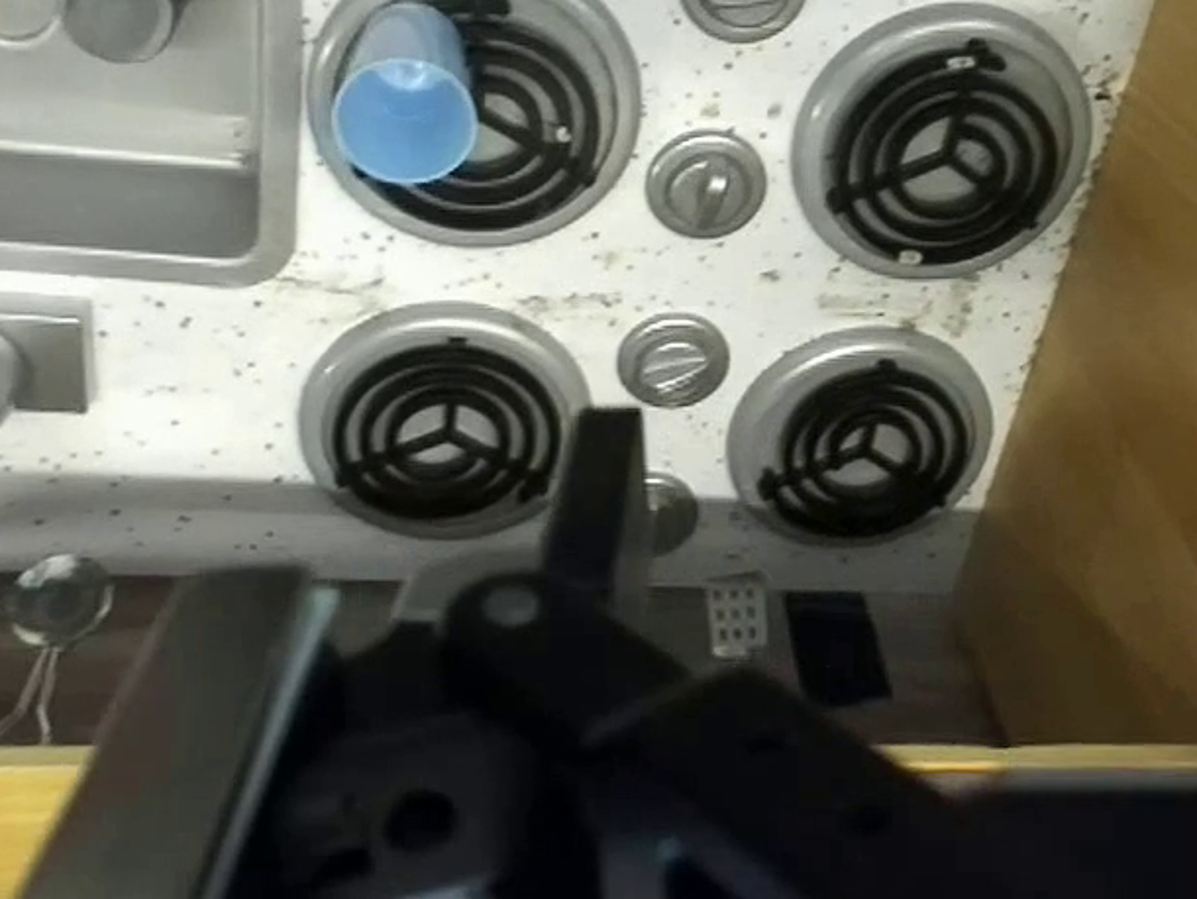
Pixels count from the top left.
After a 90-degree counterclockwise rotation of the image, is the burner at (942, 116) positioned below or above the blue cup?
Above.
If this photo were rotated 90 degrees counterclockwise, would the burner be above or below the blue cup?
Above.
